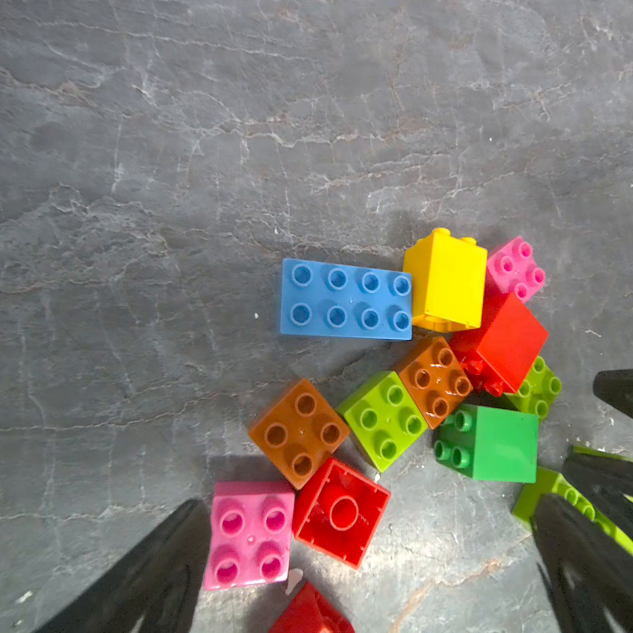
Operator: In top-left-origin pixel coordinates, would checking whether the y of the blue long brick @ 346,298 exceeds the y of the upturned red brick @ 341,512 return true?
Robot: No.
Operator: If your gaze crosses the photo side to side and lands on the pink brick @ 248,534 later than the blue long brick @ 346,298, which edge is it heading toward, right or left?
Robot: Left.
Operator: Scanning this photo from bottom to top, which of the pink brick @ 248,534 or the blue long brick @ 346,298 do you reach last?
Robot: The blue long brick.
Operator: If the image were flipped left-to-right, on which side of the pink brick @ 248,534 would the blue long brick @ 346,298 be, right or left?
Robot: Left.
